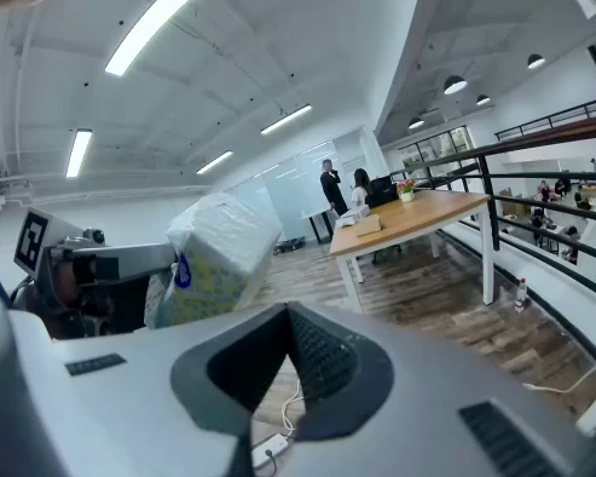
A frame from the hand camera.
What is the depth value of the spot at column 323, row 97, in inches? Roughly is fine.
147
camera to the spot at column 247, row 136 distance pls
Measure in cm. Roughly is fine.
447
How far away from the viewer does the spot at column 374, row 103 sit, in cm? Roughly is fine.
288
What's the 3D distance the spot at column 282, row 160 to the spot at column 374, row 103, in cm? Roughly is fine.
266
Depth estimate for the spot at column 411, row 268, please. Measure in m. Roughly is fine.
1.85
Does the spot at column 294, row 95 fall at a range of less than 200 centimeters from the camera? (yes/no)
no
